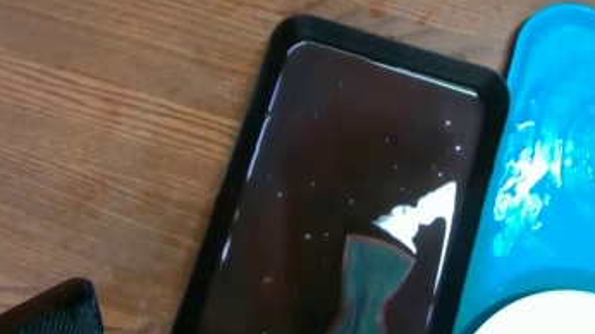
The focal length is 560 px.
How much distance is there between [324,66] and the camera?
446 mm

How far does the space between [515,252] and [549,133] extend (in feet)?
0.327

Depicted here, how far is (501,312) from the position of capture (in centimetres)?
41.3

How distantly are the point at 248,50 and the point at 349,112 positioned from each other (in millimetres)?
97

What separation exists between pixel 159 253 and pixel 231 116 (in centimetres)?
11.7

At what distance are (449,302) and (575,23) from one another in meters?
0.251

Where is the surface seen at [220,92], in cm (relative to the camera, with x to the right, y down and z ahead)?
(-6.0, -6.0, 45.5)

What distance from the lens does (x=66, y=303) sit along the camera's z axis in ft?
0.305

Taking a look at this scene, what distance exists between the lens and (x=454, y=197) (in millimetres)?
430

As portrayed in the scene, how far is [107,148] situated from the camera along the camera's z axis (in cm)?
45.7

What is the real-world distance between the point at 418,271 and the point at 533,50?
20.3 centimetres

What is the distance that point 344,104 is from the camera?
442 millimetres

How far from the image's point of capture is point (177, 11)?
46.5 centimetres

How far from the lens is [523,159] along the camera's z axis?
1.414 ft

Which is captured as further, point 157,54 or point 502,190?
point 157,54

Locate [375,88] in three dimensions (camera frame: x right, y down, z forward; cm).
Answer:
(6.3, -6.3, 44.2)

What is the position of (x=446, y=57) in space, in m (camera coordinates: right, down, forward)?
(0.118, -0.087, 0.428)

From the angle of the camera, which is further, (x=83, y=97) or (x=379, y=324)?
(x=83, y=97)

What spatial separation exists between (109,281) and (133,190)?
0.069m

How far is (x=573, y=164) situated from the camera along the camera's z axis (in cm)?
42.7

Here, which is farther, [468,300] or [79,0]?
[79,0]
